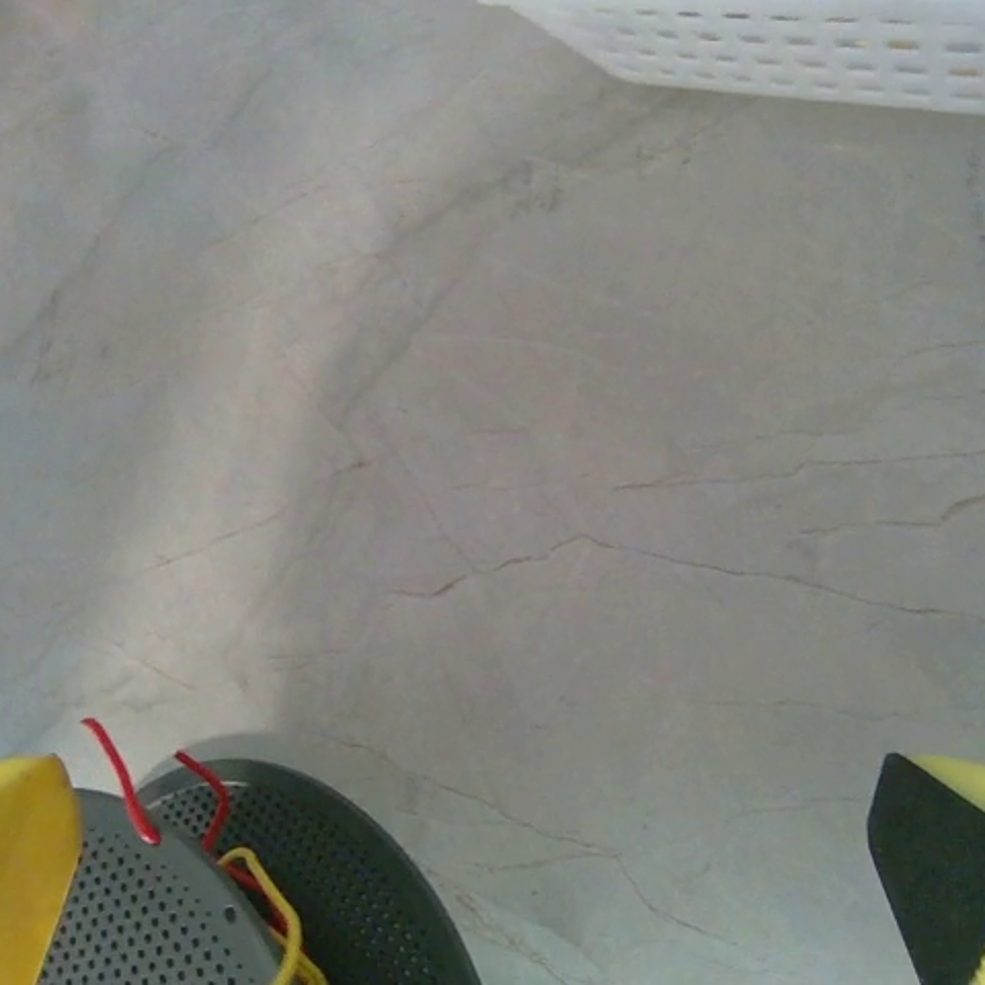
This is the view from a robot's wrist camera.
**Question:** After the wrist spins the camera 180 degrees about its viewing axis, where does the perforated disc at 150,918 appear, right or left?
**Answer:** Right.

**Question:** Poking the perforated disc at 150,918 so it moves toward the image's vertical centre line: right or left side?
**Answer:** Left.

